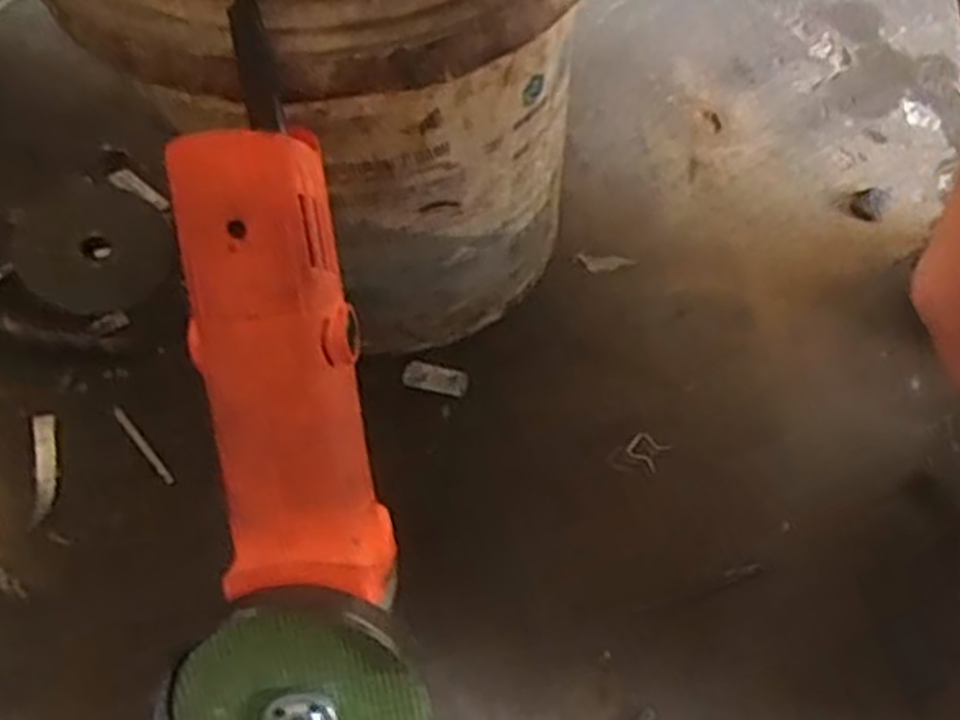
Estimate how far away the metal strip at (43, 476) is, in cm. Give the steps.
Edge pixels: (41, 414), (43, 521)
True size ~ 5.8 cm
Apparent size = sqrt((43 - 41)**2 + (521 - 414)**2) = 107 px
Focal length ~ 930 px
Distance from the camera = focal length * true size / apparent size = 930 * 5.8 / 107 = 50.4 cm
